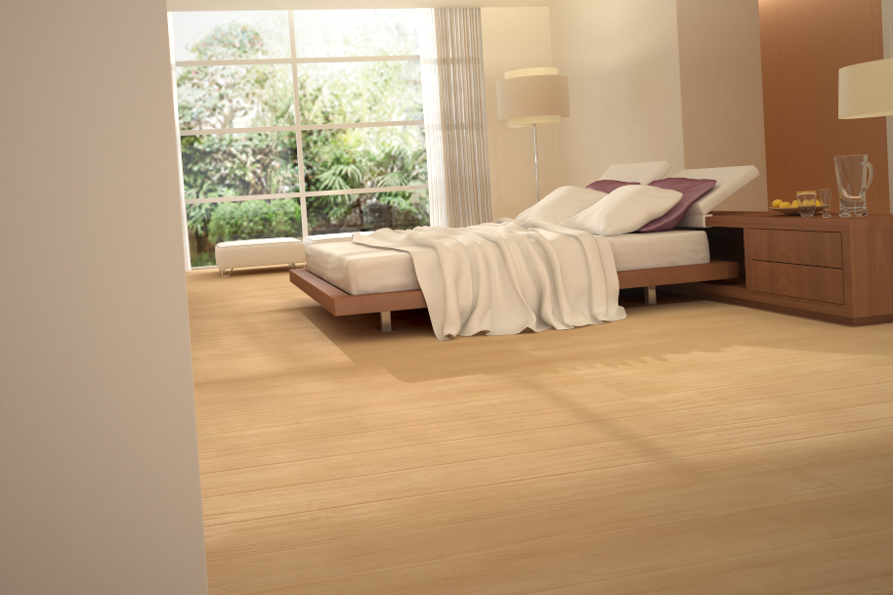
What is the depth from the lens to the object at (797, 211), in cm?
505.3
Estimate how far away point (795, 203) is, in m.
5.025
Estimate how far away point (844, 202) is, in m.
4.553
